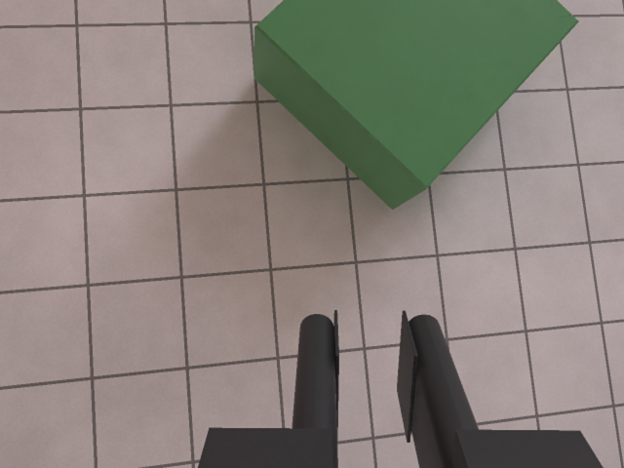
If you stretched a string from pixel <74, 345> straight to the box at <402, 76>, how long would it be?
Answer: 14.8 cm
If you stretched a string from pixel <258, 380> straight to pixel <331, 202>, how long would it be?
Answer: 7.3 cm
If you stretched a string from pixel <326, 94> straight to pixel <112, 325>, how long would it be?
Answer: 11.2 cm
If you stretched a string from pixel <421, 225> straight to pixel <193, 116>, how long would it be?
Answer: 10.0 cm
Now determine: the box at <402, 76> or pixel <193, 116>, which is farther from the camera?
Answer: Pixel <193, 116>
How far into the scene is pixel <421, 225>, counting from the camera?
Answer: 20.7 cm
